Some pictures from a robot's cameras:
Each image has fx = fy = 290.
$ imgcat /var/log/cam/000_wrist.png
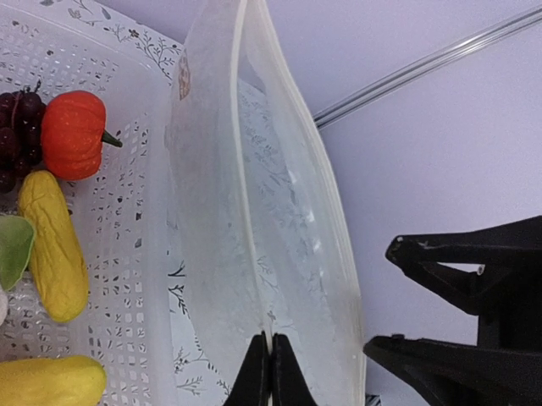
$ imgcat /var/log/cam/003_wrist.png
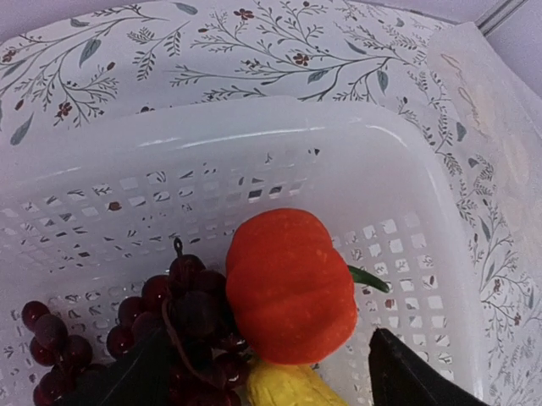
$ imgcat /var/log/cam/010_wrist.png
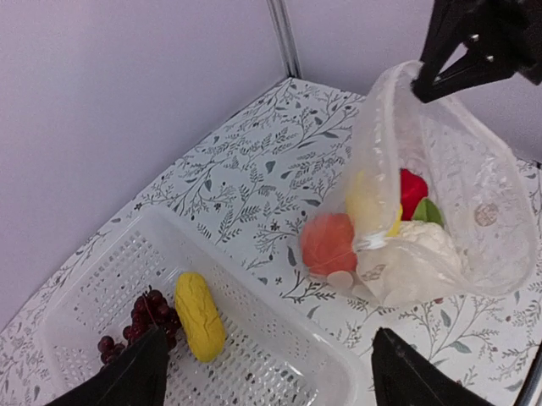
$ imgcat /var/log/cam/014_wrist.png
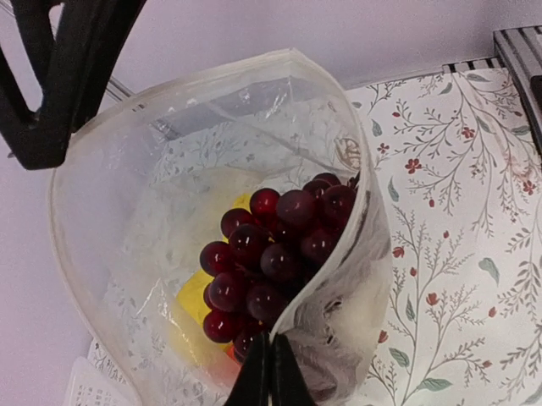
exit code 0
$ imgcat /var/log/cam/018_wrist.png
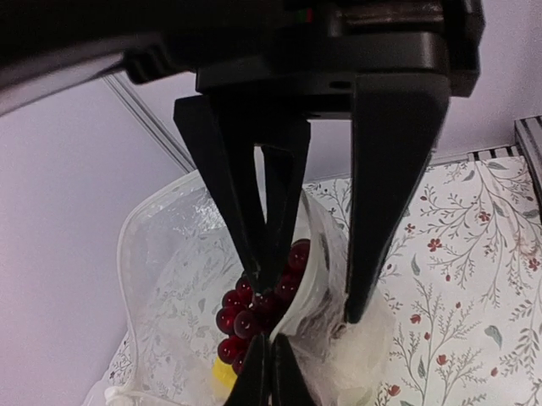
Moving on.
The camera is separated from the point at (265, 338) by 9 centimetres.
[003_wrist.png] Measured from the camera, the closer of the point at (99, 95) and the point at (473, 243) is the point at (99, 95).
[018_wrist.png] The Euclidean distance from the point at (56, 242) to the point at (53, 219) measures 5 centimetres.
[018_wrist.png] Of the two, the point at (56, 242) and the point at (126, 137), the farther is the point at (126, 137).
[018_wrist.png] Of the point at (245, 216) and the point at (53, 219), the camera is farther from the point at (53, 219).
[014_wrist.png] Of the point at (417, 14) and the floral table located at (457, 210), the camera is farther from the point at (417, 14).
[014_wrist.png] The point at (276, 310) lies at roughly 12 centimetres from the camera.
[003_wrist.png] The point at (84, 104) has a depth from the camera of 18 centimetres.
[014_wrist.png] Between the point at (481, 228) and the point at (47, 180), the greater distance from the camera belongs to the point at (47, 180).
